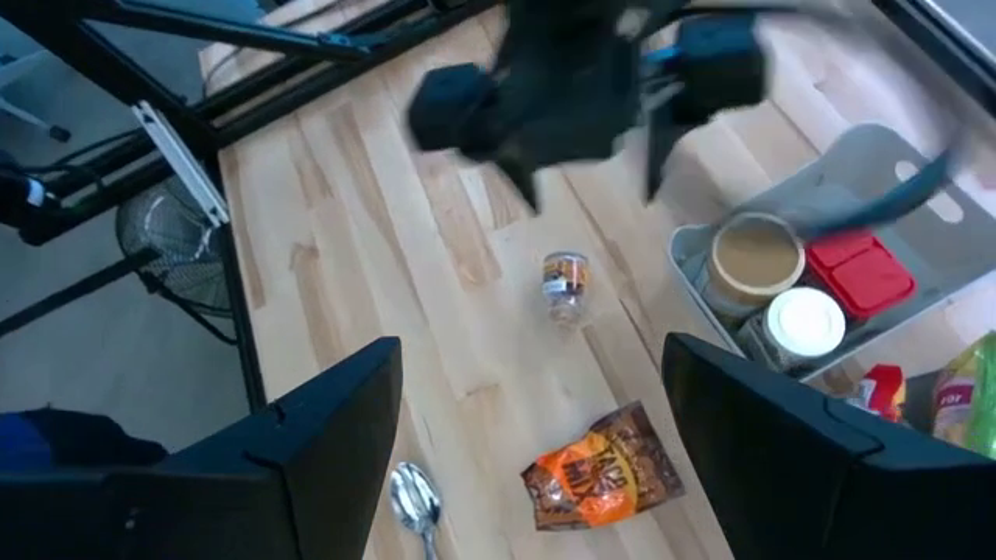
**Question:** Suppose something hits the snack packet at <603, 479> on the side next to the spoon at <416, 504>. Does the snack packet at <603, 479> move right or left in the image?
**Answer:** right

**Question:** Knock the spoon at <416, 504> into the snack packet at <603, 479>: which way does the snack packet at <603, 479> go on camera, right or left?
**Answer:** right

